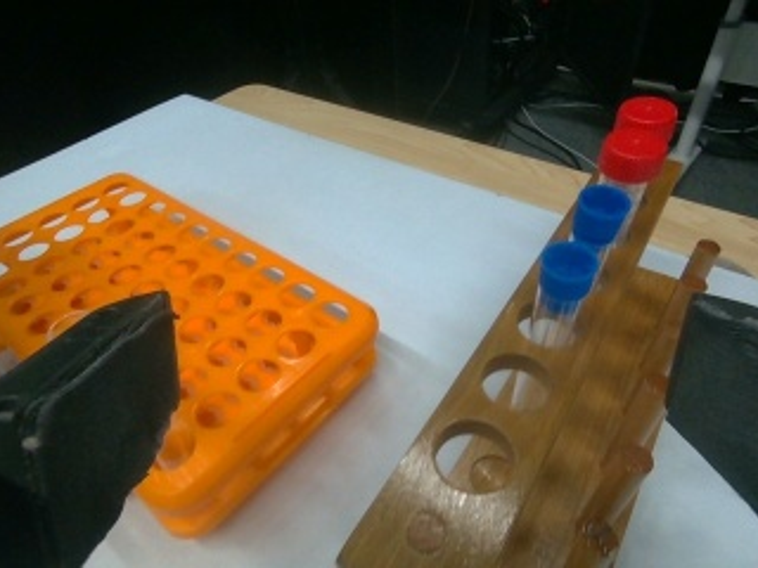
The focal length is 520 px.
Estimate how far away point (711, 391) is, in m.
0.077
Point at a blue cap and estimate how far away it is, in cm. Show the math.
Position in the image: (605, 202)
Endpoints: (576, 203), (618, 224)
Span in pixels = √((618 − 576)² + (224 − 203)²) = 47 px
Physical span ≈ 1.4 cm
Depth = focal length × physical span / span in pixels = 520 × 1.4 / 47 = 15.5 cm
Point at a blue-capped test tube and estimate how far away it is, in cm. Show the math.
Position in the image: (569, 263)
Endpoints: (538, 290), (584, 298)
Span in pixels = √((584 − 538)² + (298 − 290)²) = 47 px
Physical span ≈ 1.3 cm
Depth = focal length × physical span / span in pixels = 520 × 1.3 / 47 = 14.4 cm
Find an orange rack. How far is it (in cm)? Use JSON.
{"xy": [275, 334], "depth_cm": 23.7}
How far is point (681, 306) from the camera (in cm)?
20.3
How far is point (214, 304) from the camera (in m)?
0.255
